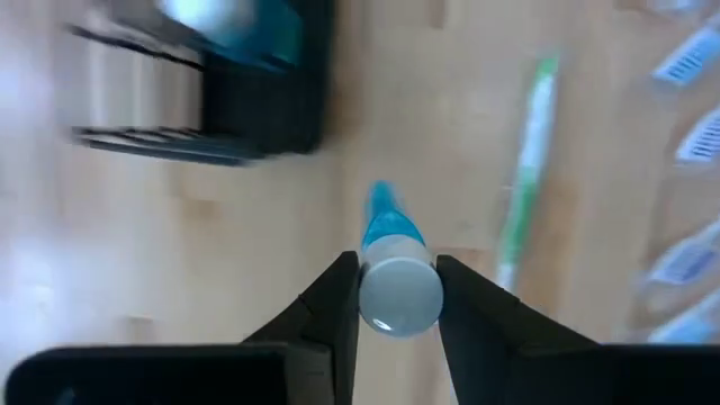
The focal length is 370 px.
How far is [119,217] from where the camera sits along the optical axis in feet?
0.963

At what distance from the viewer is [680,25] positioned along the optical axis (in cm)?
23.8

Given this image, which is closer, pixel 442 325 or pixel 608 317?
pixel 442 325

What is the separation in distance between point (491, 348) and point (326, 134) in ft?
0.732

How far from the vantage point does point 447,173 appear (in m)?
0.265

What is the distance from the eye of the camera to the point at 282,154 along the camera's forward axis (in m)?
0.270

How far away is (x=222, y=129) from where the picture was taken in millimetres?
270

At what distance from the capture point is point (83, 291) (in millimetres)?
305

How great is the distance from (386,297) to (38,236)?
1.148 ft

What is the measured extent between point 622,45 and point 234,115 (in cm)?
27.3

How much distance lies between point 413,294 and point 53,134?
1.111ft

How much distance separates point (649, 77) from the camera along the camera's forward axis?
0.796 ft

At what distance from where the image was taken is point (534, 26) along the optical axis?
24.7 centimetres

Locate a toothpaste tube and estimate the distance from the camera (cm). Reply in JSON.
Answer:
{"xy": [394, 264], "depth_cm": 8.9}

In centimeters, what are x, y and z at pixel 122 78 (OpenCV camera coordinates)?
(-18.7, -9.9, 27.9)

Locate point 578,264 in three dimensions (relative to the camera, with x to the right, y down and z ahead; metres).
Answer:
(0.157, 0.043, 0.264)

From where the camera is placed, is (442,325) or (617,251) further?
(617,251)
